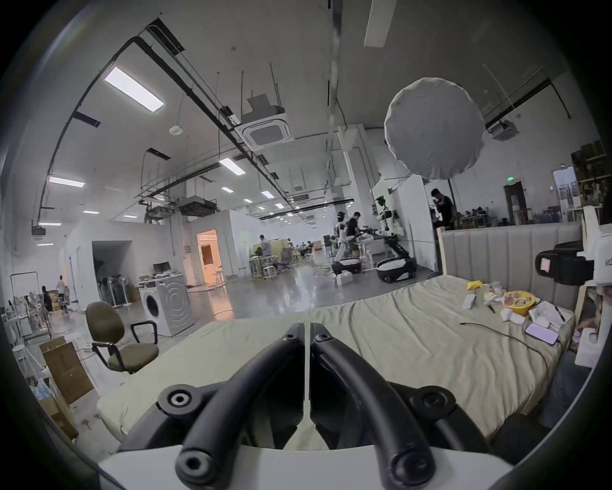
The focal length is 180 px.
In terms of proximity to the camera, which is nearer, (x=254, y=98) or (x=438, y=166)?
(x=438, y=166)

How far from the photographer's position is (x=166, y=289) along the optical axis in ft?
6.614

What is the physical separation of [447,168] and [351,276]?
2.879 m

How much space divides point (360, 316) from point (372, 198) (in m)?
5.832

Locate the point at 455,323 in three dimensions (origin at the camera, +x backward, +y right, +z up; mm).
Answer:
(-576, 657, -344)

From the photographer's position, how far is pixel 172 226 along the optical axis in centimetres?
650.2

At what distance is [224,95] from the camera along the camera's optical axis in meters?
3.460

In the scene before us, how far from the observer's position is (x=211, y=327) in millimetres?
1150

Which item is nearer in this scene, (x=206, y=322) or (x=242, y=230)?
(x=206, y=322)

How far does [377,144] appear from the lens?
6.414m

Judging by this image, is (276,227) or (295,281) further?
(276,227)

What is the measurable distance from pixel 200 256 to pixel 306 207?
5.196 meters

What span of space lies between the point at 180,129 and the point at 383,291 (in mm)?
4379

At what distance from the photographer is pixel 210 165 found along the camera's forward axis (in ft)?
15.113

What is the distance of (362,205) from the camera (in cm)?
603.6

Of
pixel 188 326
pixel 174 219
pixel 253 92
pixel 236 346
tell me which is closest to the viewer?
pixel 236 346

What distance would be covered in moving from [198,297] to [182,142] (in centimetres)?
524.9

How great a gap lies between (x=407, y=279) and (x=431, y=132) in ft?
8.078

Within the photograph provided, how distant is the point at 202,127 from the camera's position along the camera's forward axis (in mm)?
4348

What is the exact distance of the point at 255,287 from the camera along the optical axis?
16.656 feet

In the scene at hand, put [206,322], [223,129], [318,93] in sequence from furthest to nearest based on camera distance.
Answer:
1. [318,93]
2. [223,129]
3. [206,322]

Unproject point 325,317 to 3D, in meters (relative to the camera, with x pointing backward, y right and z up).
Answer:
(-1.065, 0.122, -0.442)

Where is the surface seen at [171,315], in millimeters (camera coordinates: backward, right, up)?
(-1979, -1910, -987)
